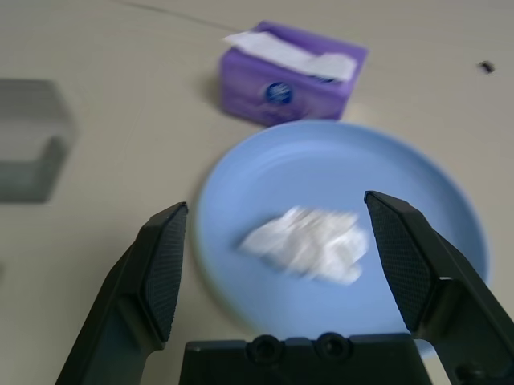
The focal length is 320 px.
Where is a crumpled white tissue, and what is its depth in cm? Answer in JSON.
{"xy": [313, 242], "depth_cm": 21.2}
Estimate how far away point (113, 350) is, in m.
0.07
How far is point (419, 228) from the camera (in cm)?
9.0
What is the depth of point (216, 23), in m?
0.43
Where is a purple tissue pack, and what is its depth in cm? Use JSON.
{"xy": [292, 75], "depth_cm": 27.3}
